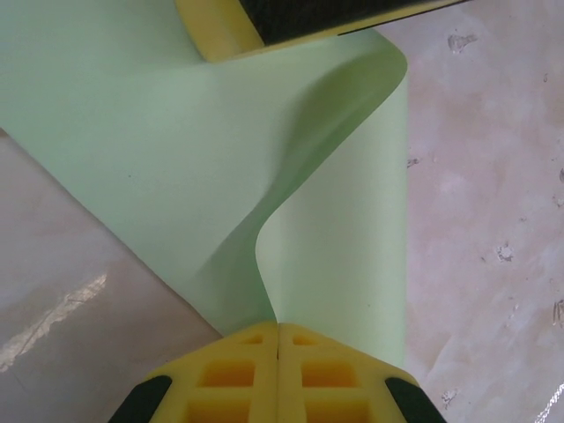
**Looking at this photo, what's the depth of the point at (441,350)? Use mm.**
about 118 millimeters

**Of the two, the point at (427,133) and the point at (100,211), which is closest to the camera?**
the point at (100,211)

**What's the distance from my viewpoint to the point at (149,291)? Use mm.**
about 89 millimeters

